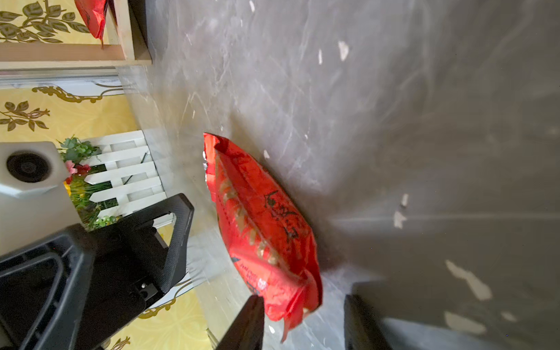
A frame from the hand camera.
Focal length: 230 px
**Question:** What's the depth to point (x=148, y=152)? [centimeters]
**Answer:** 55.3 cm

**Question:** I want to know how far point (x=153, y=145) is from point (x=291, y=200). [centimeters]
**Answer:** 44.3 cm

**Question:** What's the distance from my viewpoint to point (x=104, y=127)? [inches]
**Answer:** 26.2 in

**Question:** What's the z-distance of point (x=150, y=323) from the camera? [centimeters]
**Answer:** 61.0 cm

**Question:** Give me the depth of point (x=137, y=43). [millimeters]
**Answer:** 273 mm

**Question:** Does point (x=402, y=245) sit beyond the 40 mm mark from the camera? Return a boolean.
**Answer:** true

